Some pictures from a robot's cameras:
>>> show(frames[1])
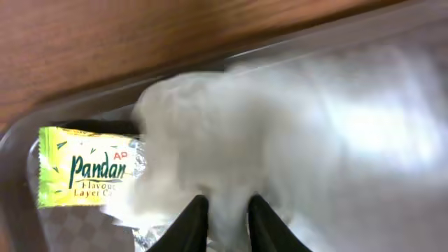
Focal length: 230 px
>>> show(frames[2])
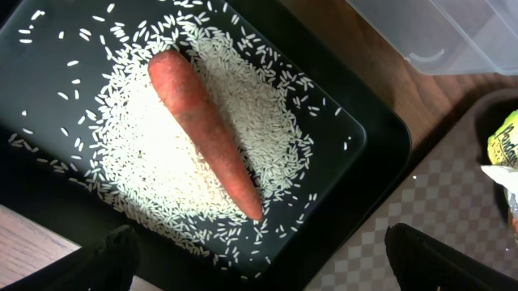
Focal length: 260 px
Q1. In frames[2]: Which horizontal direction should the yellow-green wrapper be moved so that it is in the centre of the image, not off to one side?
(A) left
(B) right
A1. (A) left

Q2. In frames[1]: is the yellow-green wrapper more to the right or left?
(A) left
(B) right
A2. (A) left

